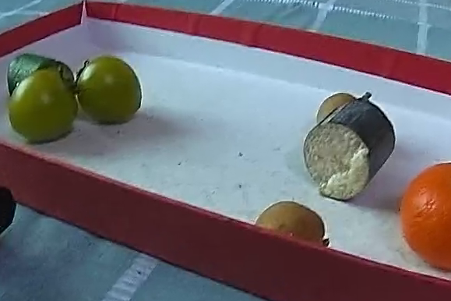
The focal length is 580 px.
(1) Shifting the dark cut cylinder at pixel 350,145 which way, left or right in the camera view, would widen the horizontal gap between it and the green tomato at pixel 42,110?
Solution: right
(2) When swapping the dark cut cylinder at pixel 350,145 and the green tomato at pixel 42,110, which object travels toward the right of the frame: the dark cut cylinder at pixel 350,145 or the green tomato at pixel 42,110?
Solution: the green tomato
